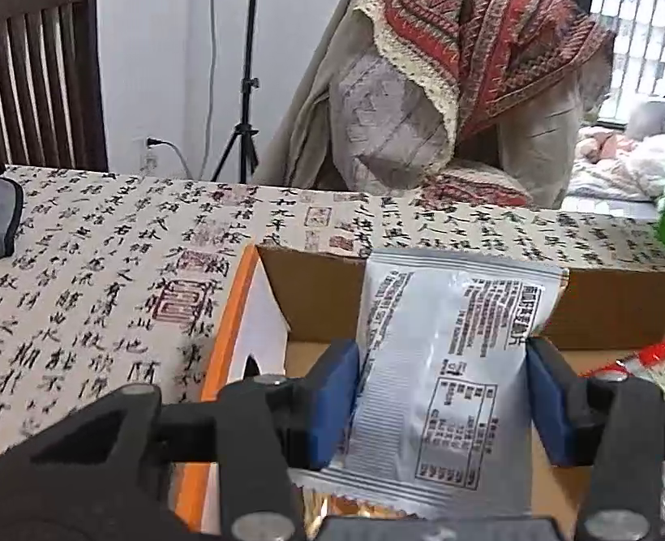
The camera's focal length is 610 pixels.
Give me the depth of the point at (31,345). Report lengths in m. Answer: 0.382 metres.
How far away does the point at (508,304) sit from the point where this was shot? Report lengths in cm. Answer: 14.5 centimetres.
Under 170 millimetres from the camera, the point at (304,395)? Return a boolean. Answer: True
